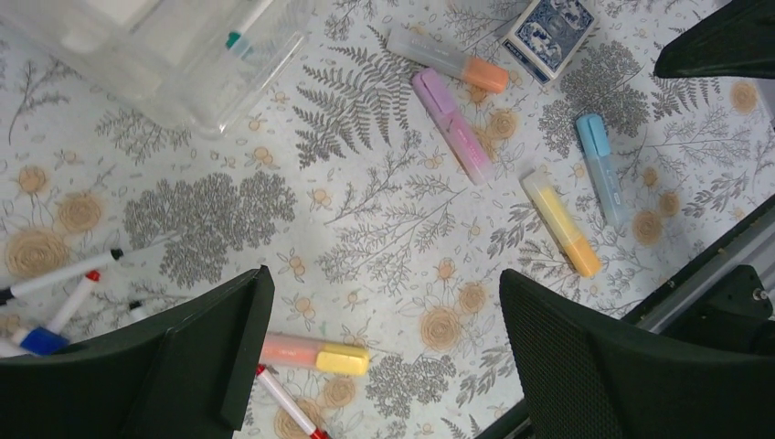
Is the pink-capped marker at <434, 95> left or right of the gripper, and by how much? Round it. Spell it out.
four centimetres to the right
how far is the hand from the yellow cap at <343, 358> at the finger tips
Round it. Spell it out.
twenty centimetres
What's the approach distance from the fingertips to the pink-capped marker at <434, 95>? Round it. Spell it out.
twenty-three centimetres
